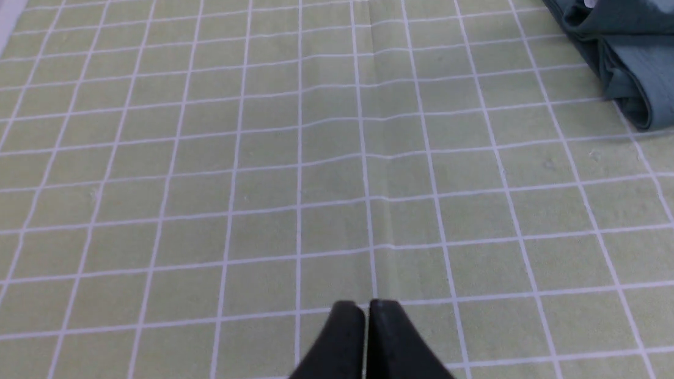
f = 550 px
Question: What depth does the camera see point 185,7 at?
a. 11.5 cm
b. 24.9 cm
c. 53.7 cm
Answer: c.

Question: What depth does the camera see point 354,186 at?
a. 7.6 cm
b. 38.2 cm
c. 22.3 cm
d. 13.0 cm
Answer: b.

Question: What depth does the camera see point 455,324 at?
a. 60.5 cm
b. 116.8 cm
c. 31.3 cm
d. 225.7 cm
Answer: c.

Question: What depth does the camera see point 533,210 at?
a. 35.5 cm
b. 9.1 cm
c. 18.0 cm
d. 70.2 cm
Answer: a.

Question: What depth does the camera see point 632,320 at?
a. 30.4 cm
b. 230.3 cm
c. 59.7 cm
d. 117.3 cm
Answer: a.

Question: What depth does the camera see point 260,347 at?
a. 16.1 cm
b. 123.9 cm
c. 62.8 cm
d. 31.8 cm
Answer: d.

